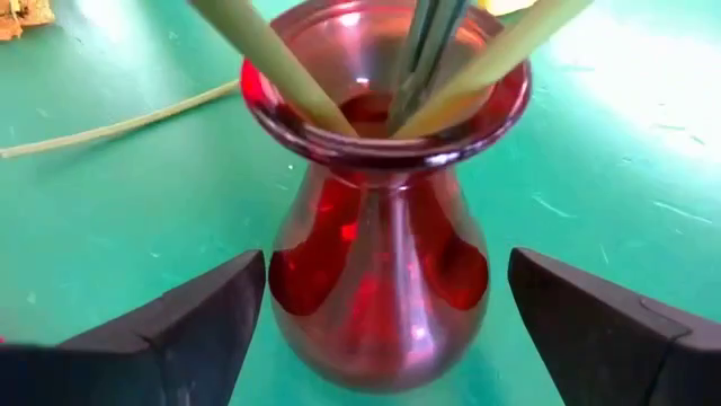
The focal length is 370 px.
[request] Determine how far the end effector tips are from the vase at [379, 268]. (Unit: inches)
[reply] Estimated at 0.7 inches.
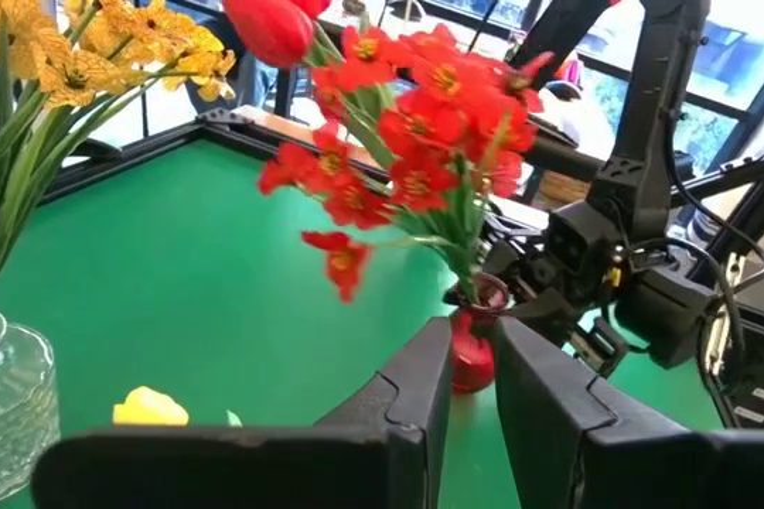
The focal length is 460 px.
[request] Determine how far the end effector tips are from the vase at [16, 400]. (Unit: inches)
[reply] Estimated at 9.8 inches.
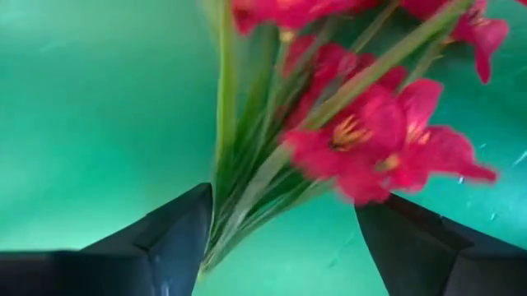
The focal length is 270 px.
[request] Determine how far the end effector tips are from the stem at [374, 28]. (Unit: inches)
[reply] Estimated at 2.7 inches.
